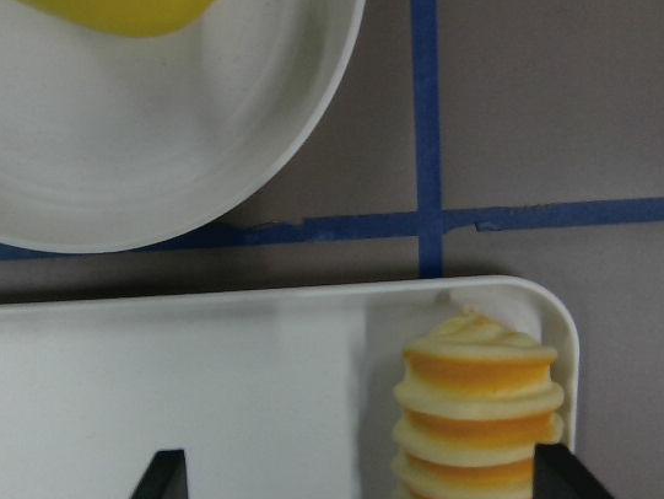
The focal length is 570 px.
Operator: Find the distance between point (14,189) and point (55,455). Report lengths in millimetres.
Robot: 114 millimetres.
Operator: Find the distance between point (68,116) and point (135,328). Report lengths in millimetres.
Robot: 87 millimetres.
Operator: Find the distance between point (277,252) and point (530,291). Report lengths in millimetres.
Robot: 102 millimetres.
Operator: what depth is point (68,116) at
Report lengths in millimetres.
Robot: 212 millimetres.
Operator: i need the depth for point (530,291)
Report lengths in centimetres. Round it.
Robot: 23 centimetres.
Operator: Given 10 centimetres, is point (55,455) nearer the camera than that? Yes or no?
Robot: No.
